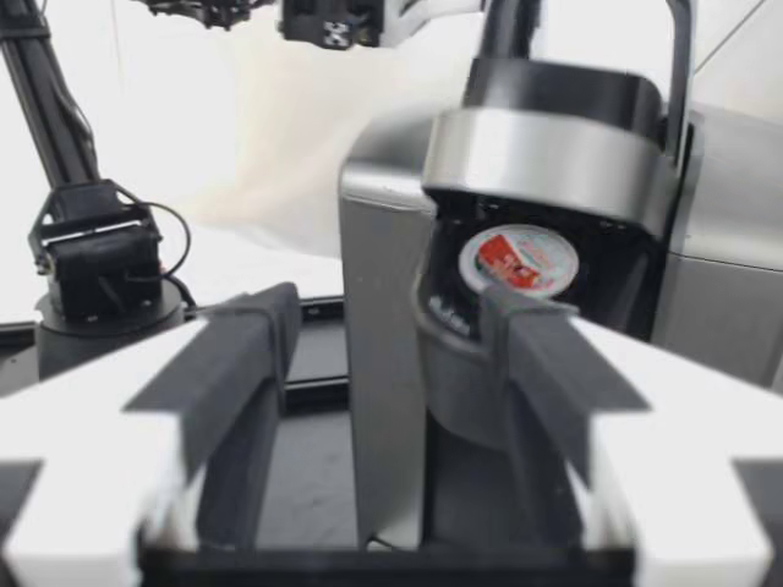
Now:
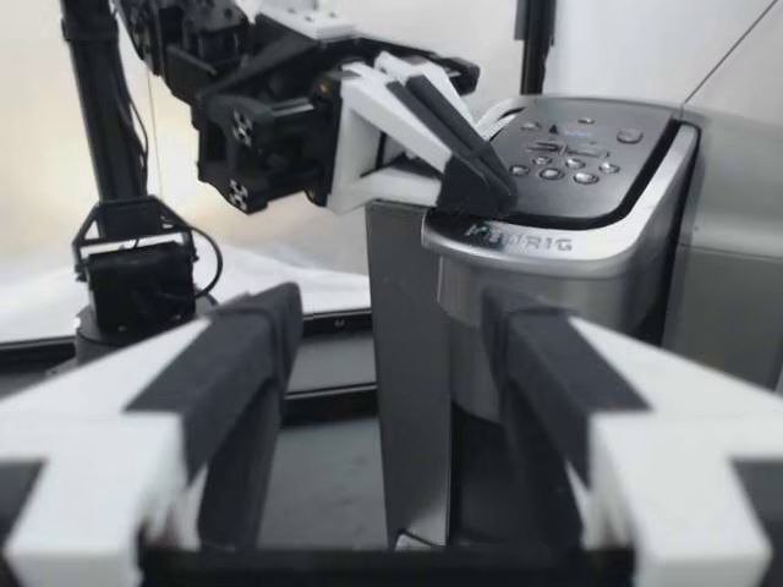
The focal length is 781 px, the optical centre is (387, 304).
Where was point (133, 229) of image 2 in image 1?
[92, 211]
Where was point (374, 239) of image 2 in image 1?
[349, 235]
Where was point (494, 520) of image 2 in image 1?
[468, 526]
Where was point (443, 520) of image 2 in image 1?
[416, 525]
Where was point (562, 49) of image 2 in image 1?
[546, 32]
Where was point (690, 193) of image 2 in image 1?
[683, 198]
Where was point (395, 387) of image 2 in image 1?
[369, 389]
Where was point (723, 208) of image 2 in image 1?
[717, 215]
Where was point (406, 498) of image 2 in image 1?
[378, 502]
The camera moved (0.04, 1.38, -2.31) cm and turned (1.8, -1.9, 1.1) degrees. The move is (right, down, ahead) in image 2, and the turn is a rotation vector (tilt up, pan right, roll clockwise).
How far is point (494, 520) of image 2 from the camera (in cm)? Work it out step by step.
Same point in image 1: (468, 526)
Lens distortion: small
With the camera's turn undone = (468, 526) rotated by (-1.8, 1.9, -1.1) degrees = (500, 552)
Shift in y = 552 - 520 = 32 px
Pixels from centre = 552 - 304 = 248 px
Depth = (focal length * move down - pixels from centre * move ahead) / shift = (781 * 1.38 - 248 * (-2.31)) / 32 = (1077.78 - (-572.88)) / 32 = 1650.66 / 32 = 51.6 cm
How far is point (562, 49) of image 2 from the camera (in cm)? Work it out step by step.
Same point in image 1: (546, 32)
Lens distortion: small
With the camera's turn undone = (546, 32) rotated by (-1.8, 1.9, -1.1) degrees = (566, 54)
Shift in y = 54 - 49 = 5 px, too small to triangulate
Estimated depth ~ 94.3 cm
